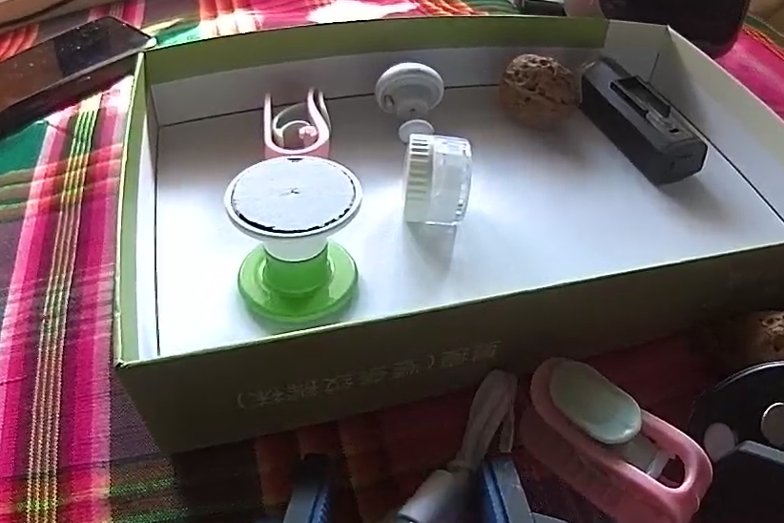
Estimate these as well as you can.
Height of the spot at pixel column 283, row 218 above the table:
35 mm
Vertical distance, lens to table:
125 mm
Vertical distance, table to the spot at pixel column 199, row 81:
21 mm
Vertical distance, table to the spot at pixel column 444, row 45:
25 mm
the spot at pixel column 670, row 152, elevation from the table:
18 mm
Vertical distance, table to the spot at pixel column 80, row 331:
0 mm
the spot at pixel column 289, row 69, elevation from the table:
20 mm
